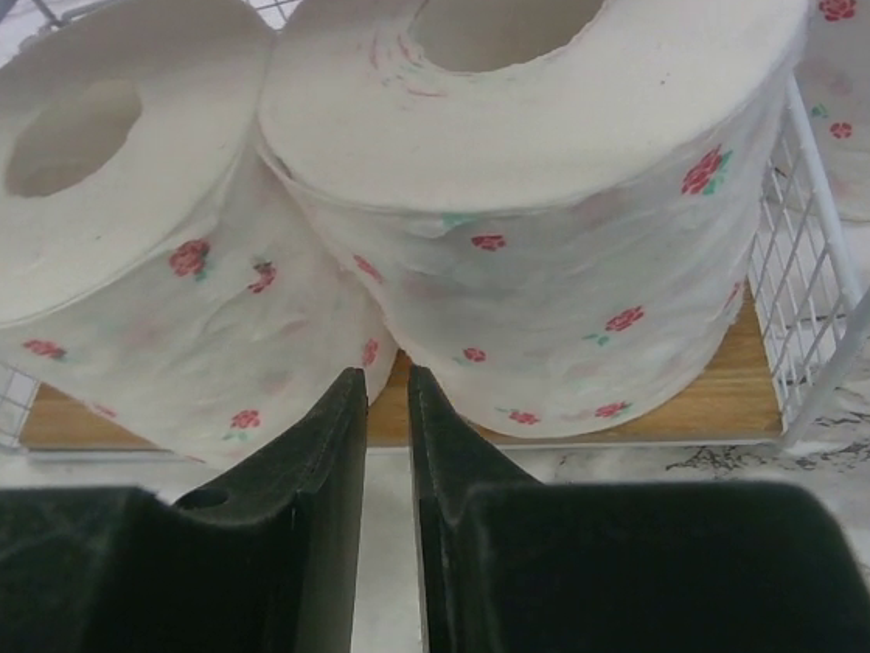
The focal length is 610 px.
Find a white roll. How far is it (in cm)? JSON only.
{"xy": [521, 125], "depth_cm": 10.8}
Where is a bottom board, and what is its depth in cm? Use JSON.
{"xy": [732, 405], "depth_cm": 18.5}
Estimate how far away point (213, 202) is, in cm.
13.0
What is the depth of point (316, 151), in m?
0.12
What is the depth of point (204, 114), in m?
0.14
